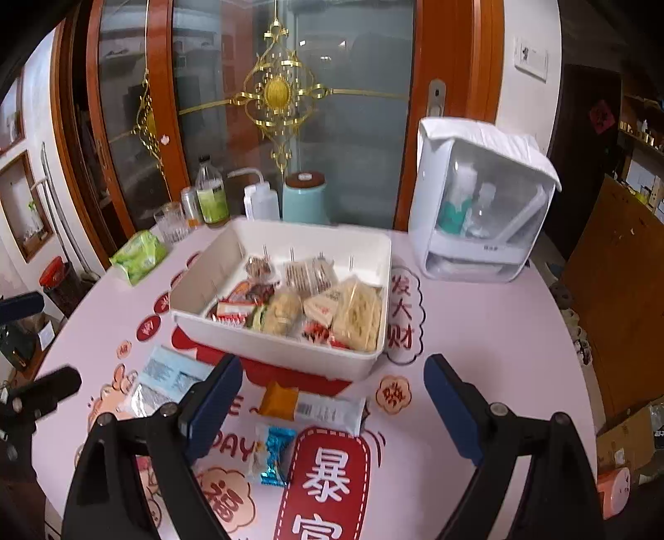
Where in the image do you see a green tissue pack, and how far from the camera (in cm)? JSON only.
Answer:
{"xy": [139, 255], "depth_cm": 47.4}

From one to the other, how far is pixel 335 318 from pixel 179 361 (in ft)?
0.79

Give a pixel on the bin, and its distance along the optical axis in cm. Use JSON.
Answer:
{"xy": [290, 353], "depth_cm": 29.6}

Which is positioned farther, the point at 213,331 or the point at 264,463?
the point at 213,331

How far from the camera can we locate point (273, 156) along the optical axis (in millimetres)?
558

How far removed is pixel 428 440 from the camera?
26.4 centimetres

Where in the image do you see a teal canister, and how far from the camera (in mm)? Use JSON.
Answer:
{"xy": [304, 199], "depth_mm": 497}

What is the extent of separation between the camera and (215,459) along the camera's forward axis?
237 millimetres

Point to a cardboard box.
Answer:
[627,432]

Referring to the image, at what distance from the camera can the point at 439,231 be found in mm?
394

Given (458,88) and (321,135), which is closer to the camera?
(458,88)

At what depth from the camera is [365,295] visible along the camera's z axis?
33.7cm

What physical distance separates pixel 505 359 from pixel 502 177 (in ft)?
1.01

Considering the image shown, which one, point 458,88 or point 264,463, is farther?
point 458,88

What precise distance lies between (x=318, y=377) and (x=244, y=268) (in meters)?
0.28

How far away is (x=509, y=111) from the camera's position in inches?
13.29

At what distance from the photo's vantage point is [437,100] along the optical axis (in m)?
0.39

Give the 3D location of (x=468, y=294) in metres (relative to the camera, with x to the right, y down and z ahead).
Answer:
(0.268, 0.017, 0.452)

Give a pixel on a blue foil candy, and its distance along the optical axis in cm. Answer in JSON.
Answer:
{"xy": [273, 455], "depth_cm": 23.2}

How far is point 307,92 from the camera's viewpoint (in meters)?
0.44

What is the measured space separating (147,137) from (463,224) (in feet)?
3.06

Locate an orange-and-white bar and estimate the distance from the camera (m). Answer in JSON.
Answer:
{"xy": [311, 405], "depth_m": 0.285}

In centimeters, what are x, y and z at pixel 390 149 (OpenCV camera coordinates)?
(13.1, -31.1, 50.9)
